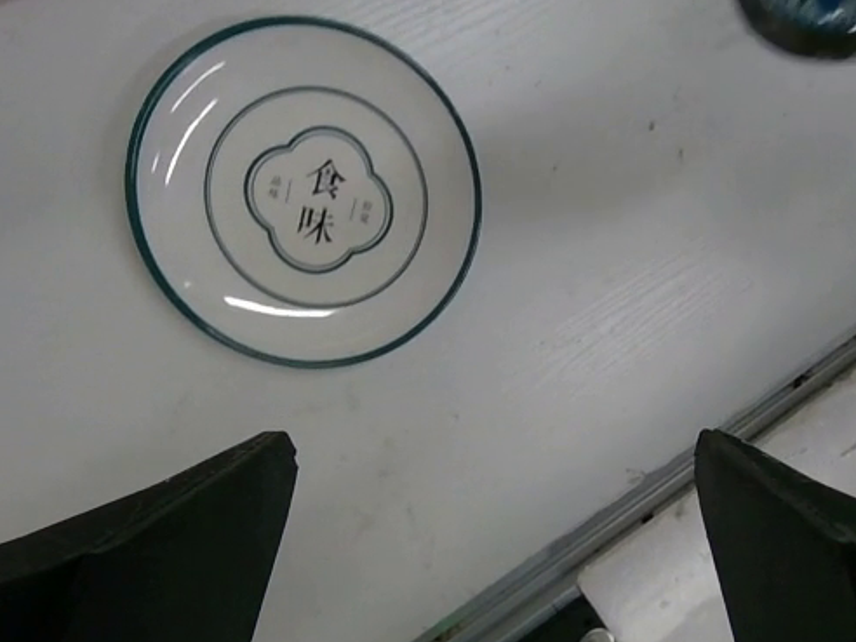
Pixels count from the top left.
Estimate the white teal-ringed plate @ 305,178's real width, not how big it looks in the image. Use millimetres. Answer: 182 mm
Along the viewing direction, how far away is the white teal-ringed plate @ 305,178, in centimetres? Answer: 36.4 cm
